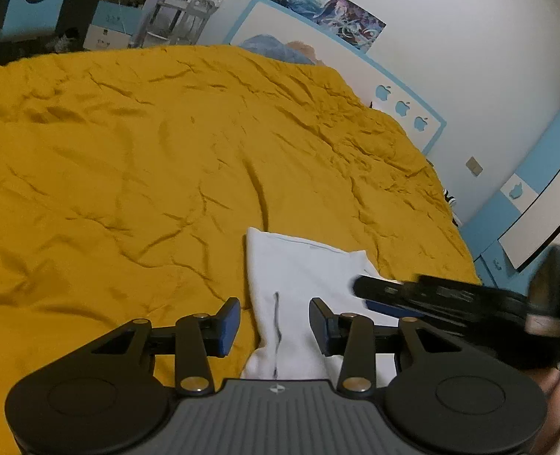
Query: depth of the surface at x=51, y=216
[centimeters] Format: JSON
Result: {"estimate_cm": 18.7}
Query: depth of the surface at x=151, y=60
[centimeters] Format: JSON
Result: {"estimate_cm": 60.5}
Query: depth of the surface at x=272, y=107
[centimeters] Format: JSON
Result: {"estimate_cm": 90.7}
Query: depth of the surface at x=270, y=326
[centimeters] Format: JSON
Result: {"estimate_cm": 24.5}
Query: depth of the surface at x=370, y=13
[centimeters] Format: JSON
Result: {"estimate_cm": 134.2}
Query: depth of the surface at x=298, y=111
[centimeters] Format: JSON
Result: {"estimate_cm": 99.6}
